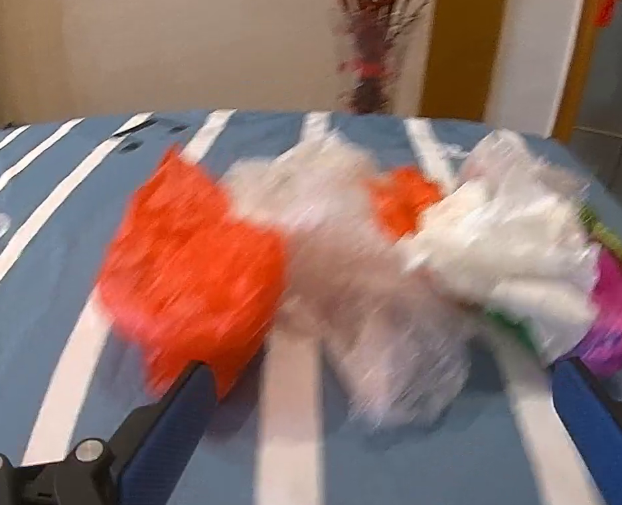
How far away does the spot at pixel (328,304) sit from the point where this was shot?
Answer: Around 21.5 centimeters.
Which one is deeper in the image, the spot at pixel (583,39) or the spot at pixel (593,107)?
Answer: The spot at pixel (593,107).
I need to know if the spot at pixel (347,321) is closer than 12 centimeters to the camera. True or false?
Answer: False.
